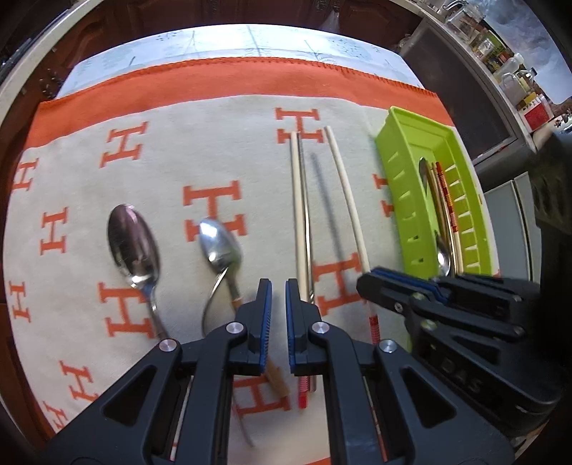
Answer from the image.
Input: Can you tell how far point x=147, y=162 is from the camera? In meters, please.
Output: The camera is 0.157 m from point x=147, y=162.
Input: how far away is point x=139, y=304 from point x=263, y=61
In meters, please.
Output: roughly 0.281 m
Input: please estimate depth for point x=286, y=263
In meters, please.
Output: It's about 0.159 m away.
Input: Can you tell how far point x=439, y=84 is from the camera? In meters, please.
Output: The camera is 0.491 m from point x=439, y=84.
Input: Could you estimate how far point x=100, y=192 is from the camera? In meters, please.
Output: Close to 0.142 m.
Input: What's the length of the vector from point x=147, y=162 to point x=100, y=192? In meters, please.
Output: Around 0.052 m, point to point.
